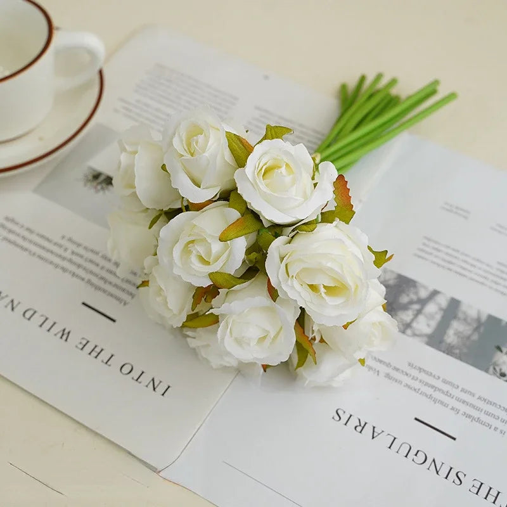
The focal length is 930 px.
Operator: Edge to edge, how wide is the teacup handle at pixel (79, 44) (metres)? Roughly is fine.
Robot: Around 0.03 metres
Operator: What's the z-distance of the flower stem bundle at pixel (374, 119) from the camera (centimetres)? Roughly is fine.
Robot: Around 58 centimetres
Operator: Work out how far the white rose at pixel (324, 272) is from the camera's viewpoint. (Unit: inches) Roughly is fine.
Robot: Around 16 inches
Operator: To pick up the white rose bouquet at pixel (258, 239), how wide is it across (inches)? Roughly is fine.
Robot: Around 6 inches
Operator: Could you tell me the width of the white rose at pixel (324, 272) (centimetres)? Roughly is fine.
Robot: Around 5 centimetres
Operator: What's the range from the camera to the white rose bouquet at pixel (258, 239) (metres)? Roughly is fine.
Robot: Around 0.42 metres
